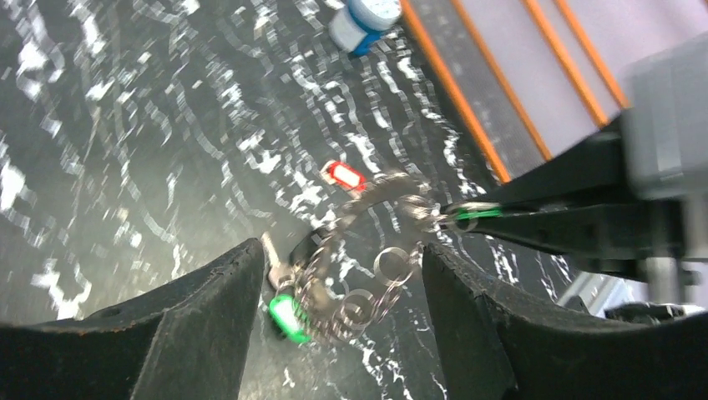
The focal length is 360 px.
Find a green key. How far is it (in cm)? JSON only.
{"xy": [281, 307], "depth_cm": 30.1}
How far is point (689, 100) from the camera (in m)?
0.09
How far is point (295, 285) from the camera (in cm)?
32.7
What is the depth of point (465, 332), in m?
0.09
